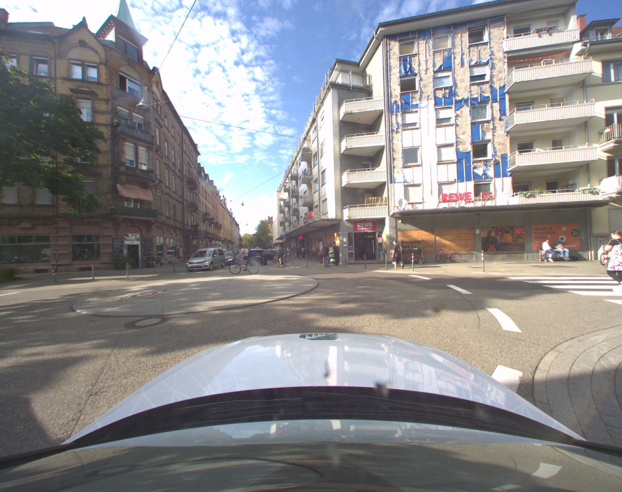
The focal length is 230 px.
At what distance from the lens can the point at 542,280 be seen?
28.5ft

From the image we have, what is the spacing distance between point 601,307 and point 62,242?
2976 cm

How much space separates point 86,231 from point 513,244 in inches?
1286

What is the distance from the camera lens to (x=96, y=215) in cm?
1916

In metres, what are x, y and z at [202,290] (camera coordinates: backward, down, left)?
(-7.73, 1.50, 3.75)

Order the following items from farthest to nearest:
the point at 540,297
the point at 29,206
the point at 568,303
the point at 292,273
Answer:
the point at 29,206
the point at 292,273
the point at 540,297
the point at 568,303

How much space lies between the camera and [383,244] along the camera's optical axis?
1860 centimetres

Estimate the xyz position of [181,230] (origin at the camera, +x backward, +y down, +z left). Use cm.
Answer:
(-3109, -193, 1796)

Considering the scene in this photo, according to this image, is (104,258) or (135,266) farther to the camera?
(135,266)

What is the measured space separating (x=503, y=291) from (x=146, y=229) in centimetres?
2609

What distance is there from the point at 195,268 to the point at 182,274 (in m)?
1.84

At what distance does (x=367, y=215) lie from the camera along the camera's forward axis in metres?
18.0

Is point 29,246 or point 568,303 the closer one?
point 568,303

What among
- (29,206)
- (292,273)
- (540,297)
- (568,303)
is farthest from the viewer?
(29,206)

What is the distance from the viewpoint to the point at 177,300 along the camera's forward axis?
256 inches

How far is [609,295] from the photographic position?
619 cm

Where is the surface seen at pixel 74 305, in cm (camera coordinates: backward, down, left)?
(-667, 171, 690)

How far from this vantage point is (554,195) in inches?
588

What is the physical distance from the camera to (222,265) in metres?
20.5

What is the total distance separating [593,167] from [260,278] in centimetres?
2249

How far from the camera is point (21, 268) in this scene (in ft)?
49.9

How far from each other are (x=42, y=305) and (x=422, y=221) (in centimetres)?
1918
